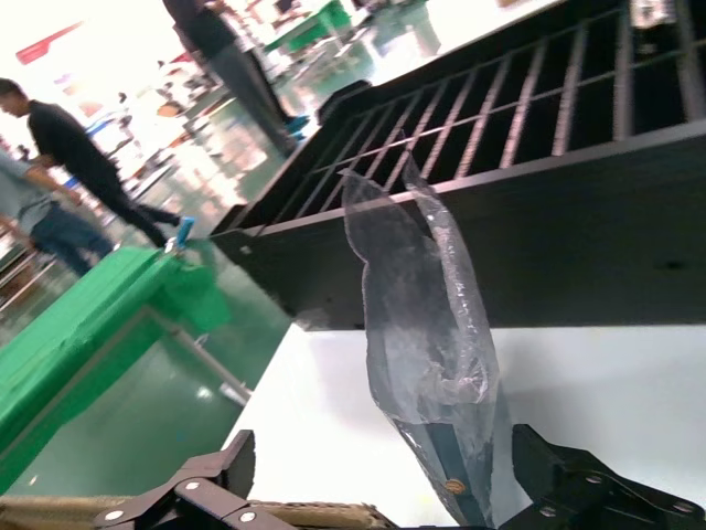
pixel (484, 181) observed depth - 28.0 centimetres.
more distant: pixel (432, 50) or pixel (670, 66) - Pixel (432, 50).
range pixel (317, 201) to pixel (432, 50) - 406.8 centimetres.
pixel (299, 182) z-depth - 56.5 centimetres.
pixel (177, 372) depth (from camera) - 208.0 centimetres.
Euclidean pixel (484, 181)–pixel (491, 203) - 1.7 centimetres.
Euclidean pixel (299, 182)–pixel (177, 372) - 181.5 centimetres.
